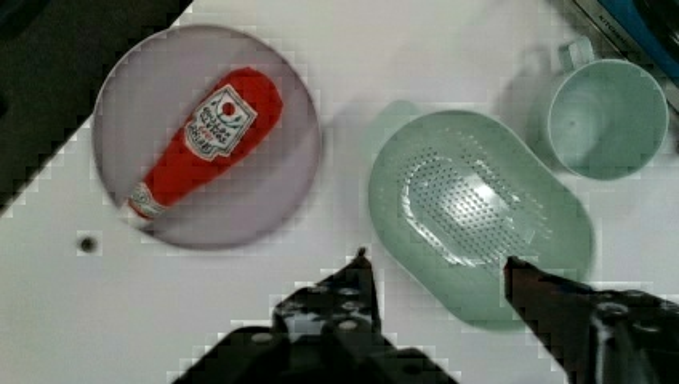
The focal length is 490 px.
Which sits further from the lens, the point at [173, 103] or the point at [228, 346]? The point at [173, 103].
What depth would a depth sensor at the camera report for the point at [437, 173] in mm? 521 mm.
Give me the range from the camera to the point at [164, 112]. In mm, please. 523 mm.
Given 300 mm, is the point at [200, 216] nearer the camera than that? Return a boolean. False
